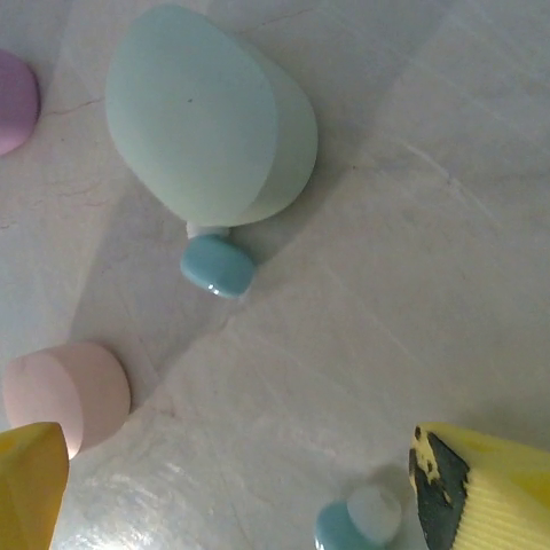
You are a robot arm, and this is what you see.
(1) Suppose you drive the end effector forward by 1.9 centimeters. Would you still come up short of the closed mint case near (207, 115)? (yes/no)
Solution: yes
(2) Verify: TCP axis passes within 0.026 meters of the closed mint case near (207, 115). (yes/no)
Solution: no
